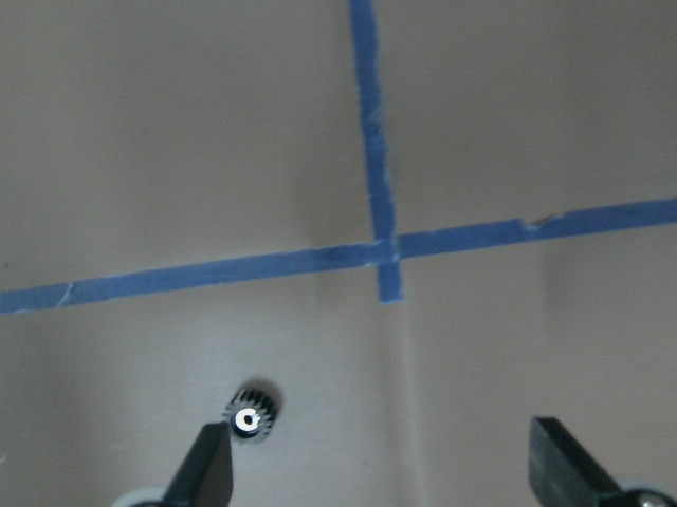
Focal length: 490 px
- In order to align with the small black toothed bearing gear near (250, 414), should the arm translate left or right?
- Left.
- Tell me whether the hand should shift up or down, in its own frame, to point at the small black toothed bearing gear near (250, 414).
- Down.
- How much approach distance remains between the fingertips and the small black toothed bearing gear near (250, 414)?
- Around 0.058 m.
